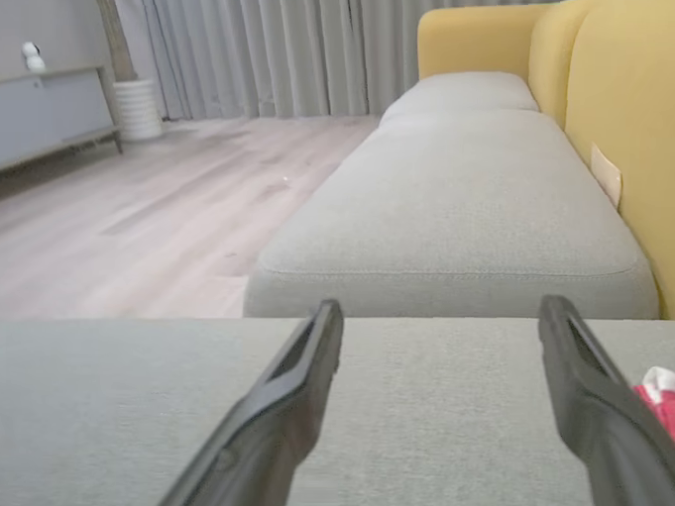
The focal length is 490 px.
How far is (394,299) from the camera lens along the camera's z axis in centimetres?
63.1

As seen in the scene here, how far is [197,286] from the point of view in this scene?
1432 mm

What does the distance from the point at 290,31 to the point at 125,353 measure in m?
3.63

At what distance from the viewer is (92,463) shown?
332 mm

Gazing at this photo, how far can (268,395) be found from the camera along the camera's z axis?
0.09 metres

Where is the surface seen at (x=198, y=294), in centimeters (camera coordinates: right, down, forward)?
(-36.0, 11.3, 138.6)

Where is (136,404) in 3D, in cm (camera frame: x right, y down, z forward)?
(-14.4, 11.1, 38.2)

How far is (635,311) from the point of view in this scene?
559mm

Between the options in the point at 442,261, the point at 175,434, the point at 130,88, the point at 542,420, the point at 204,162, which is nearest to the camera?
the point at 542,420

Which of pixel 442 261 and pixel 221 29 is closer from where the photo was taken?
pixel 442 261

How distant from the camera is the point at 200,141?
10.880 feet

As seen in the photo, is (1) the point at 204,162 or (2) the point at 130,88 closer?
(1) the point at 204,162

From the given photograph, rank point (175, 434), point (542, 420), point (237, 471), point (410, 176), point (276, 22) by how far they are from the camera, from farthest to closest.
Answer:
point (276, 22)
point (410, 176)
point (175, 434)
point (542, 420)
point (237, 471)

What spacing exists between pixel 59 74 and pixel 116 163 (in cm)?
49.3

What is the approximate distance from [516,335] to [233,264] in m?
1.22

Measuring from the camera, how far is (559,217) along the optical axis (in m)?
0.68

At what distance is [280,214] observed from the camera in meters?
1.91

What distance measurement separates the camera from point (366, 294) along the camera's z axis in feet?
2.11

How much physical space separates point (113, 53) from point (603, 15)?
122.46 inches

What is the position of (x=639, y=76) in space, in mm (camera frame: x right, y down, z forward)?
(489, -292, 729)

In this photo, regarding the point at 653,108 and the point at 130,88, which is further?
the point at 130,88

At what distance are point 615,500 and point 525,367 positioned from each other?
1.033ft

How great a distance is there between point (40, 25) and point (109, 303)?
2464 millimetres
